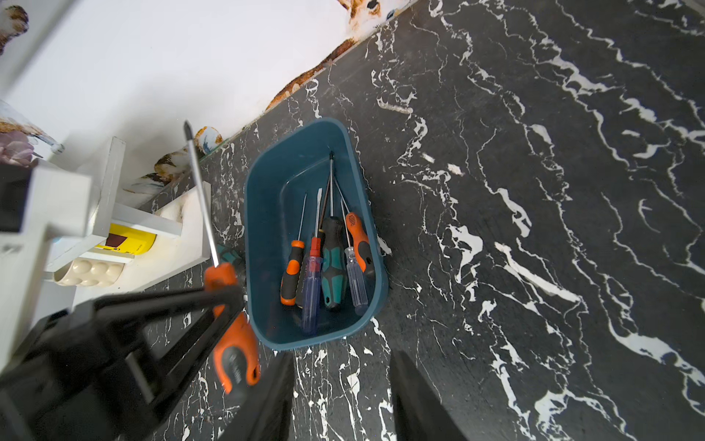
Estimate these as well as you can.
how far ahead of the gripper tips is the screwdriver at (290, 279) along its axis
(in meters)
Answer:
0.194 m
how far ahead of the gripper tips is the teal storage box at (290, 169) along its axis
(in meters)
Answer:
0.311 m
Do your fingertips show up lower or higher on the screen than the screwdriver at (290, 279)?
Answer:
lower
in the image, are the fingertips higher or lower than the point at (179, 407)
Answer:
higher
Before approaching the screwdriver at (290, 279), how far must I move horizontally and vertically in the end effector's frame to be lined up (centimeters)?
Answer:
7.0 cm left and 11.7 cm down
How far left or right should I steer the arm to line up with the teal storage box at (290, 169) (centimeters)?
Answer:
8.3 cm left
